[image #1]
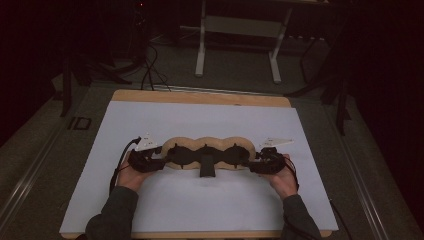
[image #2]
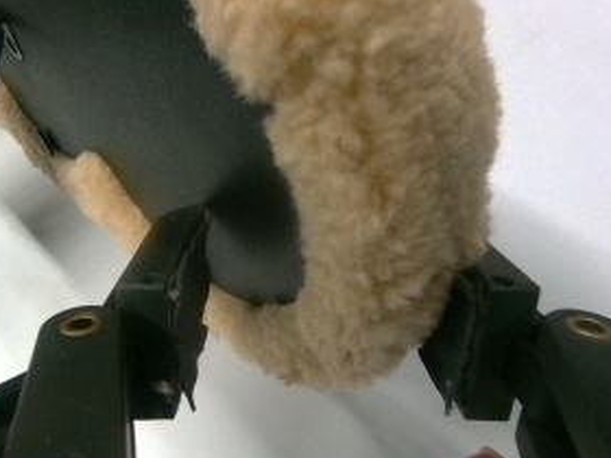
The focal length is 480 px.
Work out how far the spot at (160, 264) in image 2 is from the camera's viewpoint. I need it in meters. around 0.075 metres
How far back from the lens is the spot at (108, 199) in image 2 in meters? around 0.167 metres
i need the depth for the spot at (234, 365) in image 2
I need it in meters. around 0.156 metres
